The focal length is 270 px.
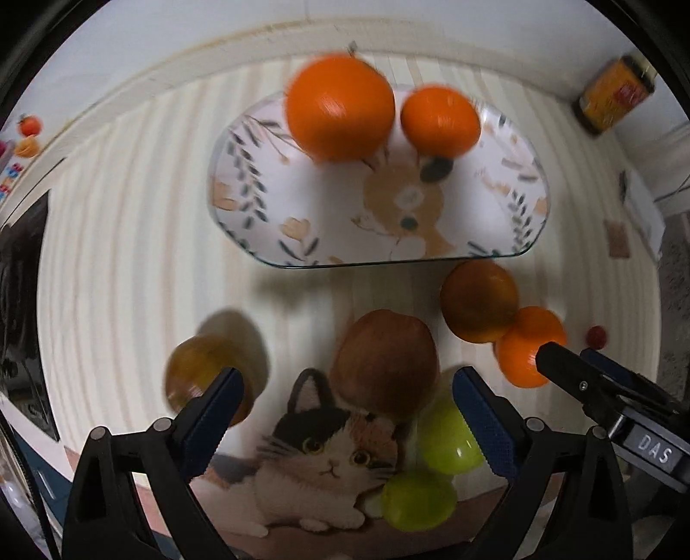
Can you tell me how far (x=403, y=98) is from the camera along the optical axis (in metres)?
0.18

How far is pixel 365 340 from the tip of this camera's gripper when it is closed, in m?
0.02

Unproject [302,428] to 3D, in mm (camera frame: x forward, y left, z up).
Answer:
(181, 34, -103)

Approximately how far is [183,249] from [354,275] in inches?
5.64

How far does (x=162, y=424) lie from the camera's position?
64mm

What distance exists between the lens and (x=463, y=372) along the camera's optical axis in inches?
3.98

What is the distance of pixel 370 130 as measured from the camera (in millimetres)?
140

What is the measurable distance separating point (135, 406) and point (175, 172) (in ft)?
0.75

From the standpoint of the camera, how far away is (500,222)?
186 mm

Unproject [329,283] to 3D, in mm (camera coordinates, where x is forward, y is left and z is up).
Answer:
(190, 12, 6)

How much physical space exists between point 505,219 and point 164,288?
0.960 feet

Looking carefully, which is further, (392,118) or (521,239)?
(521,239)

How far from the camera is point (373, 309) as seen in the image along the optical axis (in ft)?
0.62

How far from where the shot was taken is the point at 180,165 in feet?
0.64

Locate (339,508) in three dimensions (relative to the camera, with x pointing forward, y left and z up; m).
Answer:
(0.175, 0.007, -0.188)

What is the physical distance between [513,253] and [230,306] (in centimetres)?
21.4

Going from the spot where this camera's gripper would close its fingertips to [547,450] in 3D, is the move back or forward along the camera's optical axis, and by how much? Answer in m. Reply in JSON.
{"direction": "back", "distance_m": 0.080}

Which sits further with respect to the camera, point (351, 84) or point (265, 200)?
point (265, 200)

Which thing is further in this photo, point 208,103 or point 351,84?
point 208,103

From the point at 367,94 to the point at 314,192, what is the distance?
3.28 inches

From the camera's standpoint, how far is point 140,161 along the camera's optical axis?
0.20 meters

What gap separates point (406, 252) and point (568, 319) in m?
0.19

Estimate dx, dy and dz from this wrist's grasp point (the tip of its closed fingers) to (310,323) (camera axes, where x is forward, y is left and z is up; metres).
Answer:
(0.057, 0.025, 0.013)

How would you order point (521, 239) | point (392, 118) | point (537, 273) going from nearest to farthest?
point (392, 118)
point (521, 239)
point (537, 273)

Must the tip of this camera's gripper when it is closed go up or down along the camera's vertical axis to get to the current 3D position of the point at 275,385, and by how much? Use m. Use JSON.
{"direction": "down", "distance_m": 0.034}

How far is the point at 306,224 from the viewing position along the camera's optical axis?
0.18m

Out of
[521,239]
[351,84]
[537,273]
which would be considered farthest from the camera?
[537,273]
